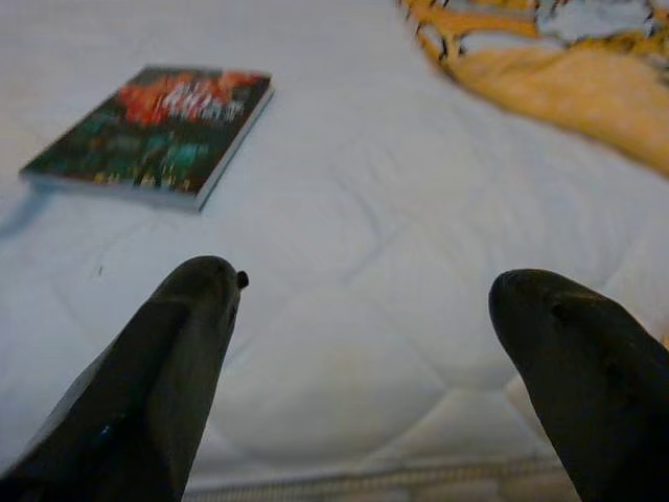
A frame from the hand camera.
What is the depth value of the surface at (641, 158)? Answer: It's roughly 36.3 centimetres from the lens.
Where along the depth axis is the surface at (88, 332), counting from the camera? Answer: About 24.5 centimetres from the camera.
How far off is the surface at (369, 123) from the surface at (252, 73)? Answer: About 13.5 centimetres, straight-line.
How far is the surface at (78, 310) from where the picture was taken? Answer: About 25.1 centimetres.
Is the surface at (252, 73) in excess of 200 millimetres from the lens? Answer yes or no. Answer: Yes.
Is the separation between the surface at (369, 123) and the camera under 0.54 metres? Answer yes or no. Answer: Yes.
